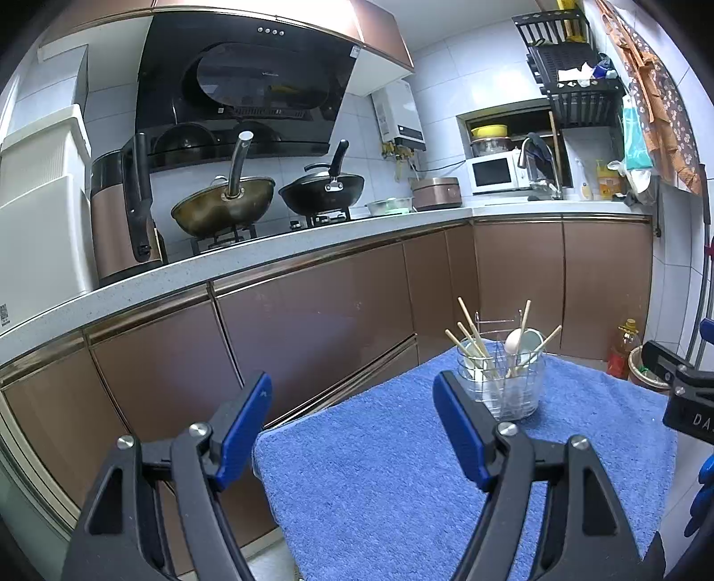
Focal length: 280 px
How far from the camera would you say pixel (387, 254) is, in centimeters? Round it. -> 75 centimeters
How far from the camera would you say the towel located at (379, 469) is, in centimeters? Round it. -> 33 centimeters
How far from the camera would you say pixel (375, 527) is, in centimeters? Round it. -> 24 centimeters
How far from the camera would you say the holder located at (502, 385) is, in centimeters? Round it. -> 34 centimeters
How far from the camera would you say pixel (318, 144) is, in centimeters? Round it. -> 112 centimeters
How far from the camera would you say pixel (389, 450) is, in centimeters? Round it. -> 37 centimeters
